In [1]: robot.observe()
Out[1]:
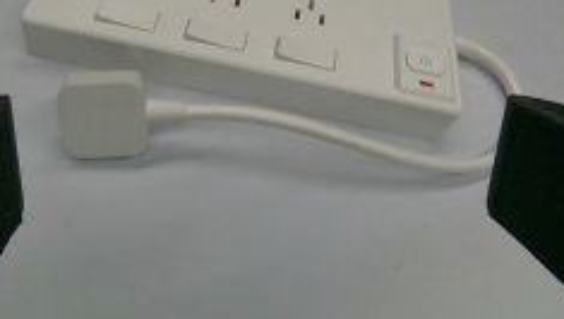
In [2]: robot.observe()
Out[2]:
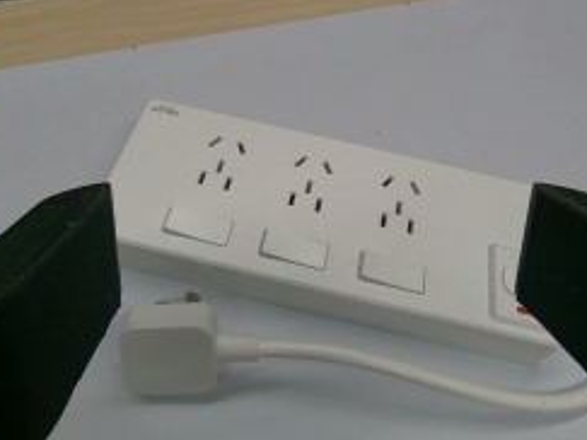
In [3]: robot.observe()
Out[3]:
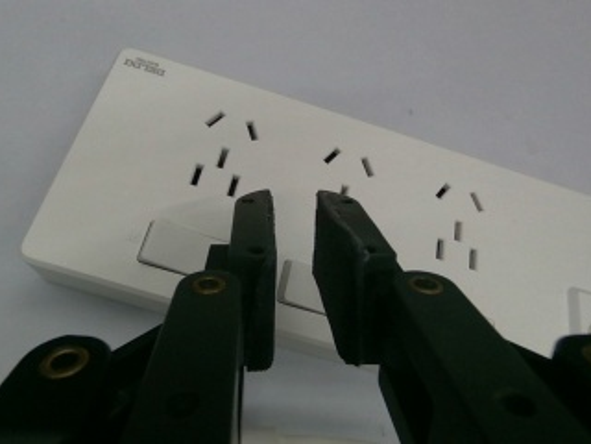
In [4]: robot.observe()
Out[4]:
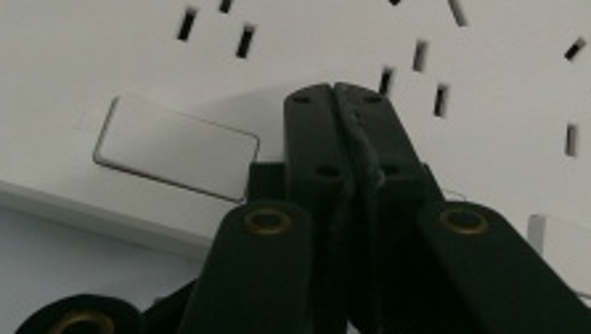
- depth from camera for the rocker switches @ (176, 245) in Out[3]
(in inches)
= 4.8
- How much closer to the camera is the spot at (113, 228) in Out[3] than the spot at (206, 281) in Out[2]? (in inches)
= 4.7
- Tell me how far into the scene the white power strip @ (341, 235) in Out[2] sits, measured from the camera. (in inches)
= 9.5
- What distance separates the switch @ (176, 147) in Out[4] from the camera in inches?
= 4.4
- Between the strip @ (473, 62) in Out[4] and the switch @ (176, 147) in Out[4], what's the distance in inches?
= 2.7
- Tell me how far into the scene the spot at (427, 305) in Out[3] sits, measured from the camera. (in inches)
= 2.7
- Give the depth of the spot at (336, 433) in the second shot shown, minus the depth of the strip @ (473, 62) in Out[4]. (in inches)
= 3.5
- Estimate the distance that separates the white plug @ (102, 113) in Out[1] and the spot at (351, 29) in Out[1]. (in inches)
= 5.2
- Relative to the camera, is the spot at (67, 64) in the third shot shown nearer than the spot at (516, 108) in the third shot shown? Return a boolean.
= True
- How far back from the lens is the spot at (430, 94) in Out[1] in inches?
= 9.9
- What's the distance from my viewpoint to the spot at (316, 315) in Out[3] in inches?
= 4.8
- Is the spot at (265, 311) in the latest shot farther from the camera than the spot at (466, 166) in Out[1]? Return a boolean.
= False
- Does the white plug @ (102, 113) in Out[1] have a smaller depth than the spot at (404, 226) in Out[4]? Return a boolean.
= False
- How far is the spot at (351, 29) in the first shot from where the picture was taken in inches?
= 10.5
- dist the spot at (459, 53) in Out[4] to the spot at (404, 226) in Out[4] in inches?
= 2.6
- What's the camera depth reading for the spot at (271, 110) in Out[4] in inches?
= 4.6
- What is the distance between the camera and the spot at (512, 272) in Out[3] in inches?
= 5.8
